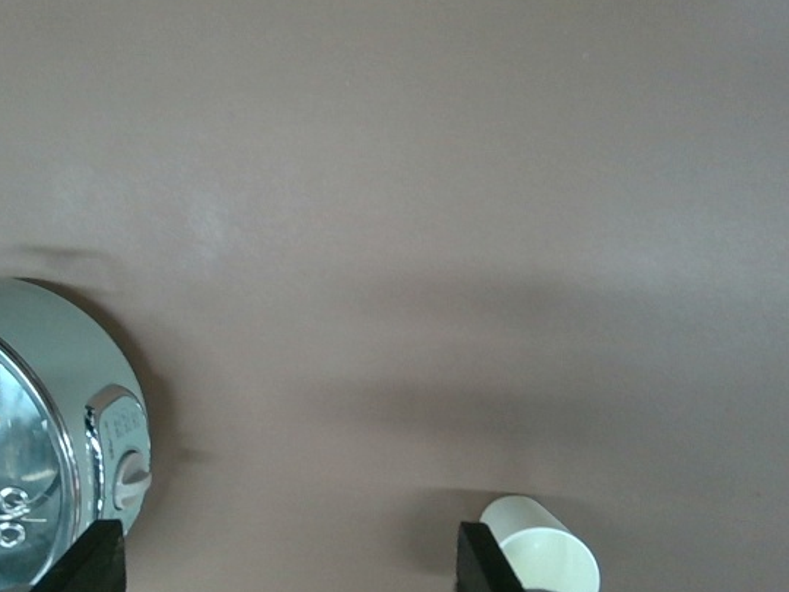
Input: Required end-effector translation to the cup seen at (550, 559)?
Output: right by 16.3 cm, down by 10.7 cm, forward by 21.1 cm
